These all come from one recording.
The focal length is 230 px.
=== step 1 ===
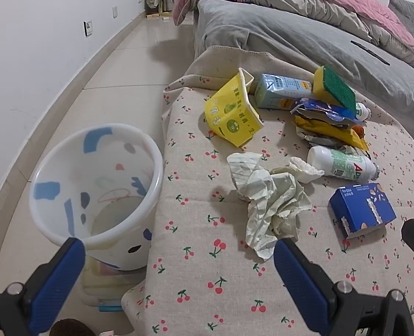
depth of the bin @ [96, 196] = 38.0 cm.
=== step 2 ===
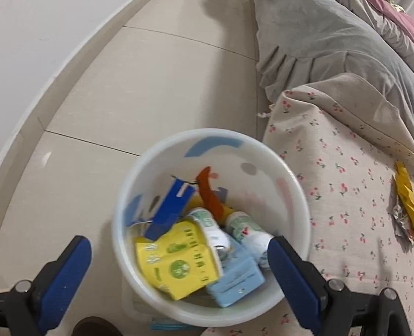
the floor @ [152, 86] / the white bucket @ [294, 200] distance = 56.4 cm.
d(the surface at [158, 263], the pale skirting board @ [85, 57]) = 67.7 cm.
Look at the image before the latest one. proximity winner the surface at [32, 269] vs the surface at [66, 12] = The surface at [32, 269].
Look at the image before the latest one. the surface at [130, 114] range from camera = 82.0 cm.
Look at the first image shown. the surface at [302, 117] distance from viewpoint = 29.9 cm.
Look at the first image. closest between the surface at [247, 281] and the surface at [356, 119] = The surface at [247, 281].
